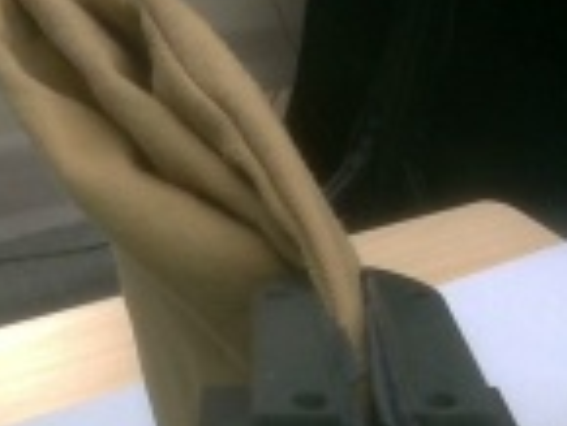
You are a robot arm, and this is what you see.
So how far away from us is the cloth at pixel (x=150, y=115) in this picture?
4.9in
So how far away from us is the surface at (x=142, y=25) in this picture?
5.0in
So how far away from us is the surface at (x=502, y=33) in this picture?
60.1in
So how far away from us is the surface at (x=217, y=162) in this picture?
4.8in
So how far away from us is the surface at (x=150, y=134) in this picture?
4.9in
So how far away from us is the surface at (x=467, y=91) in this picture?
63.3in
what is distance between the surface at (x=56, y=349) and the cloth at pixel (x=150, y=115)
16.5in
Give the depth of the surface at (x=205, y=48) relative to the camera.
4.8in
